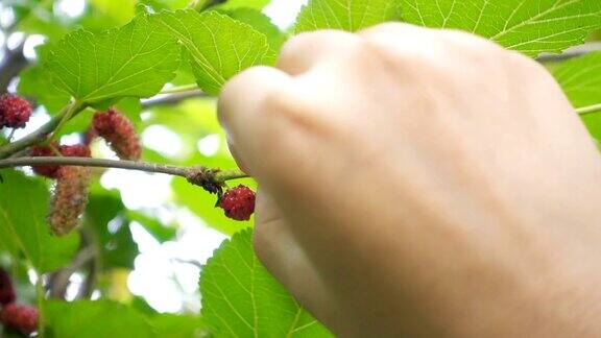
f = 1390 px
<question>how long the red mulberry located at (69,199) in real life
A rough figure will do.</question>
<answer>1 inch</answer>
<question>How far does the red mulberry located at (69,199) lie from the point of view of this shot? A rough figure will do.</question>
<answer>19 inches</answer>
